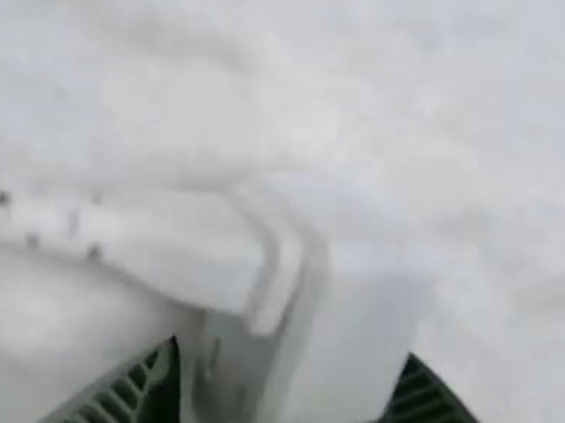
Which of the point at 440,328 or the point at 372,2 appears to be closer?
the point at 372,2

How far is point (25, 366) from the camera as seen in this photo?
0.403ft

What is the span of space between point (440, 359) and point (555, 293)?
25 mm

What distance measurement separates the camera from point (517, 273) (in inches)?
5.07

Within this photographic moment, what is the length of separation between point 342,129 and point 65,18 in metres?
0.048

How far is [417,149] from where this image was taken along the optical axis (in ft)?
0.383

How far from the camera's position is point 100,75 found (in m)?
0.105

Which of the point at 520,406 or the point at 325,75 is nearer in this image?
the point at 325,75

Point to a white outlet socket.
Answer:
(300, 404)

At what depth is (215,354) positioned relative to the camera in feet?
0.376

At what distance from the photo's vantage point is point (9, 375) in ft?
0.404

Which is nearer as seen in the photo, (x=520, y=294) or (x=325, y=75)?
(x=325, y=75)

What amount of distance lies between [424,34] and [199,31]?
36mm

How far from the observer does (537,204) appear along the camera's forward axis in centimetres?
12.4

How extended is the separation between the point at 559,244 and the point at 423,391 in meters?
0.040

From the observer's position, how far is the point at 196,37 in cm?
10.5

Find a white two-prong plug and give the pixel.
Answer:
[146, 235]

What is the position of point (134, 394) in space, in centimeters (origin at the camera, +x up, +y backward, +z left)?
(-3.0, -10.6, 2.4)

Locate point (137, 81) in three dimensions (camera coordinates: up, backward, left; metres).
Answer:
(0.021, -0.106, 0.023)
